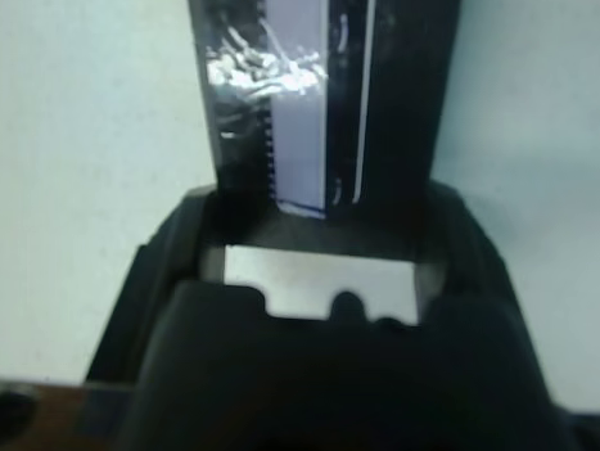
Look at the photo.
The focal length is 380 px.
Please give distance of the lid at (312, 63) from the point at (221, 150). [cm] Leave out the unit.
3.2
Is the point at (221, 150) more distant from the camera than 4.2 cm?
Yes
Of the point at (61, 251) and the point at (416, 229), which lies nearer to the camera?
point at (416, 229)
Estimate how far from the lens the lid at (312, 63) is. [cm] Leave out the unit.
8.5
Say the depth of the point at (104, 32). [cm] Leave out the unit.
13.1
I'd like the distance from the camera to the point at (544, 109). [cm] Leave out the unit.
12.5
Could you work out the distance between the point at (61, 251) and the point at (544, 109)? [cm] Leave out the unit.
19.2
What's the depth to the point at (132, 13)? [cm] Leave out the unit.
12.8
